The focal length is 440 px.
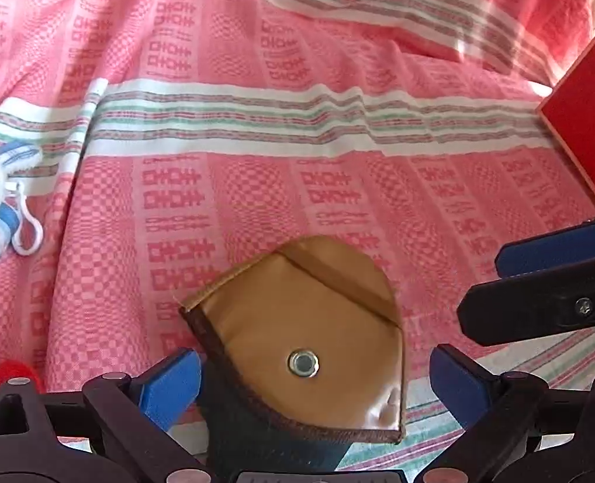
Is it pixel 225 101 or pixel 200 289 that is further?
pixel 225 101

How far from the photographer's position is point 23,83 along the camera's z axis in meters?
0.266

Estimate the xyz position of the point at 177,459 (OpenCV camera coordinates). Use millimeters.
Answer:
(-20, 36, 65)

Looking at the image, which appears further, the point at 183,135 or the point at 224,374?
the point at 183,135

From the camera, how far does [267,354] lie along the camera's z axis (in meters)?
0.194

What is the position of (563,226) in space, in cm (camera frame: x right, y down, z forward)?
(23.6, -1.4, 33.7)

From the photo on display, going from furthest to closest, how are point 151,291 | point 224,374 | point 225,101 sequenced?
point 225,101 > point 151,291 > point 224,374

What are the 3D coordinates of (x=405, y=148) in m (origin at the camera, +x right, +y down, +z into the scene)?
(0.091, -0.078, 0.353)

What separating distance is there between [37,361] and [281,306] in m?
0.132

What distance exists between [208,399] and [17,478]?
145 millimetres

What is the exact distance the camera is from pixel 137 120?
287mm

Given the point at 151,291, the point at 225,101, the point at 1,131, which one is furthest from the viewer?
the point at 225,101

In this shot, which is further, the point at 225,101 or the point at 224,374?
the point at 225,101

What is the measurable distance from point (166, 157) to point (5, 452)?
0.240m

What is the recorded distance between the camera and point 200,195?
267 millimetres

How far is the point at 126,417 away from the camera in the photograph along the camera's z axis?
81mm

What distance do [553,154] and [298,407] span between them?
0.398 m

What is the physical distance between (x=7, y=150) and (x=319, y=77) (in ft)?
0.847

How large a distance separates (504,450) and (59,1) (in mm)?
426

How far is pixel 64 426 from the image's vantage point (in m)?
0.082

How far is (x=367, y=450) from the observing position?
0.204 m

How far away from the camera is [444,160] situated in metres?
0.358

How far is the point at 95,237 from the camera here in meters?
0.227
